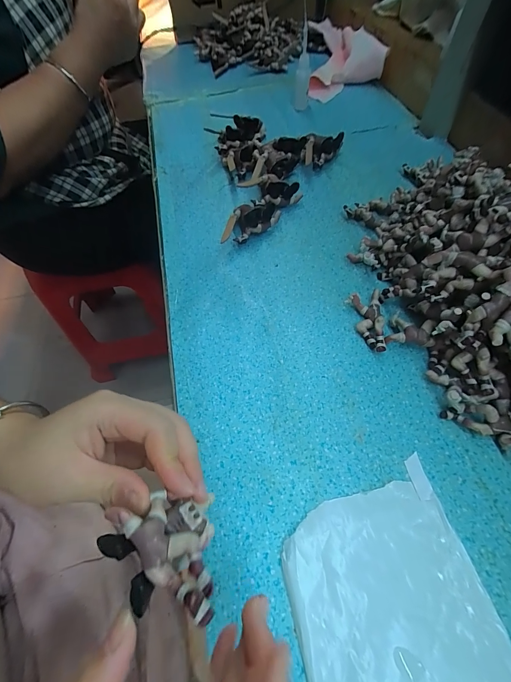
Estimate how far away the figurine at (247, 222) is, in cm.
34.6
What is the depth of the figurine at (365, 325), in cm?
28.0
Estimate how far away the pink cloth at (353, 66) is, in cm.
56.4
